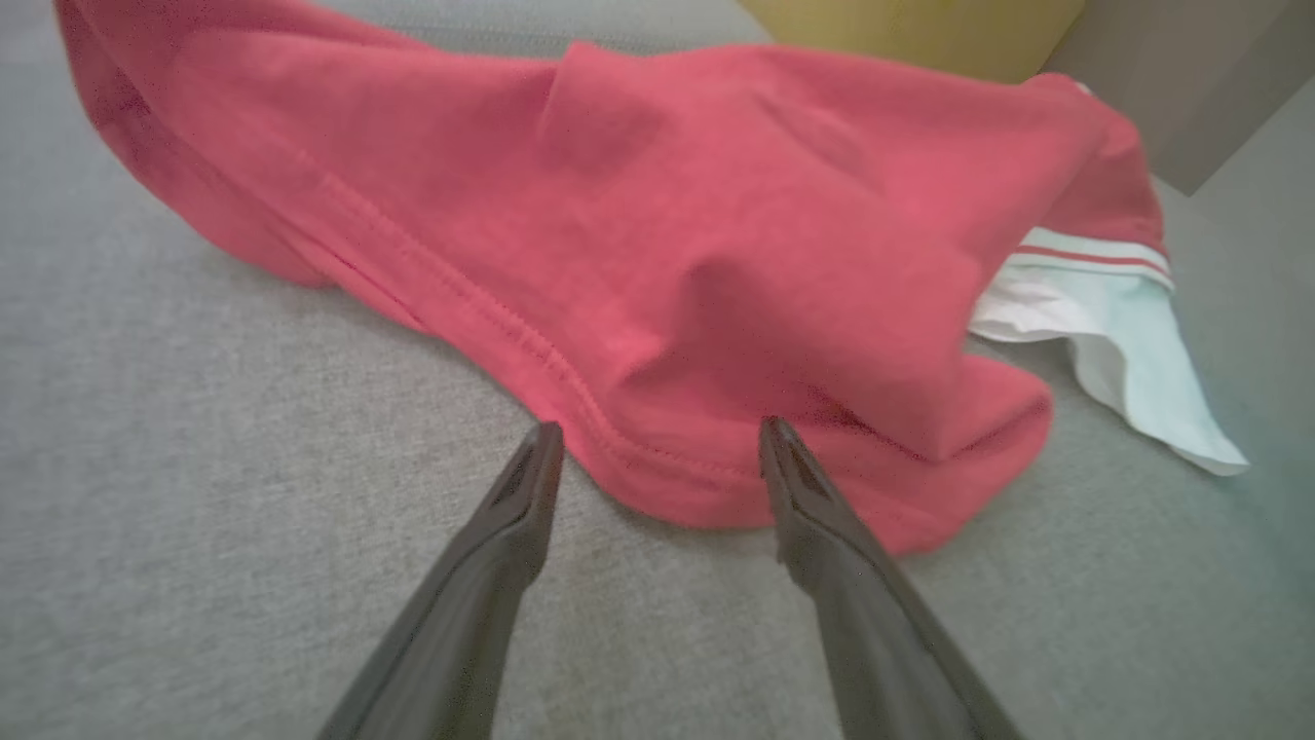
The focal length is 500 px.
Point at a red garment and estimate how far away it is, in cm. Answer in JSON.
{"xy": [701, 232], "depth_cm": 10.1}
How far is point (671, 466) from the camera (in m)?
0.113
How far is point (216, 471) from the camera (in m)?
0.106
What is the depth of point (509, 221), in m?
0.120
